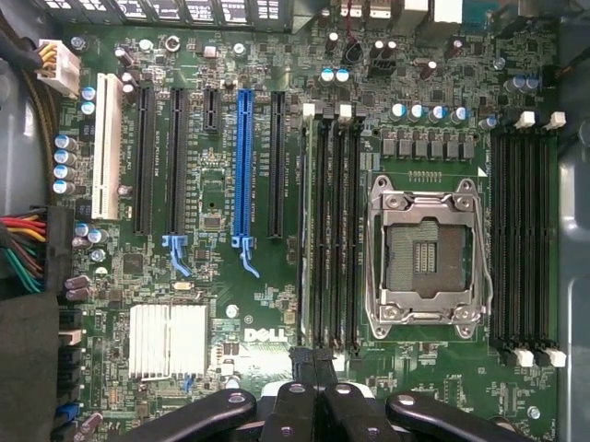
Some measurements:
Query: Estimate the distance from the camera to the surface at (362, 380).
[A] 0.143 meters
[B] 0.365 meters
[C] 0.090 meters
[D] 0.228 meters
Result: [D] 0.228 meters
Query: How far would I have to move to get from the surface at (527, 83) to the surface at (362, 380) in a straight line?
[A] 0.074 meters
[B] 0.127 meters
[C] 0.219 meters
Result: [C] 0.219 meters
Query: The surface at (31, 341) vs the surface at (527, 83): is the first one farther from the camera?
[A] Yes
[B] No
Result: [B] No
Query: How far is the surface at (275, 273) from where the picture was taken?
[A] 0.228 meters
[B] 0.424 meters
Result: [A] 0.228 meters
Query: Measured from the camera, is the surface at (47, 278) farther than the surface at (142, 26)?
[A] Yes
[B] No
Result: [B] No
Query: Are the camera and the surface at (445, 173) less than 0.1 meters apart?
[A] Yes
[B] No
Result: [B] No
